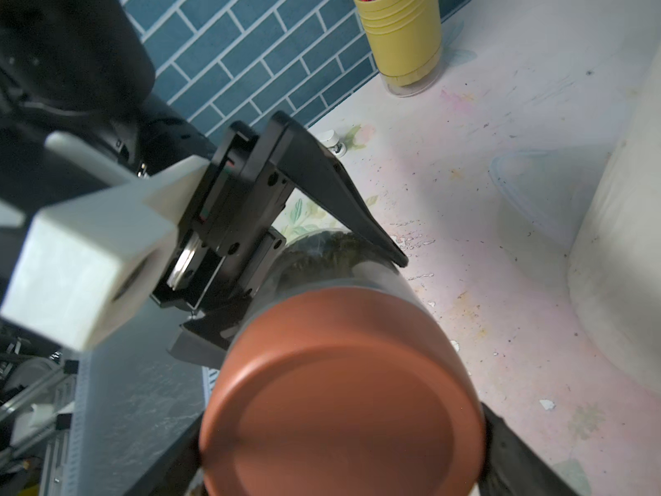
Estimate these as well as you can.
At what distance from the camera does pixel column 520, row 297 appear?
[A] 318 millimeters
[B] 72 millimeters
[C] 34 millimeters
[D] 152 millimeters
A

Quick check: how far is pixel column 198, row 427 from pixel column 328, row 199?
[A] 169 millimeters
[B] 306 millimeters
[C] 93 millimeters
C

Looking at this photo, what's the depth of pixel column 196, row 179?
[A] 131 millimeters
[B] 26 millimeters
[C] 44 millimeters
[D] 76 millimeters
A

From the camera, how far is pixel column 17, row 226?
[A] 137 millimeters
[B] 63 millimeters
B

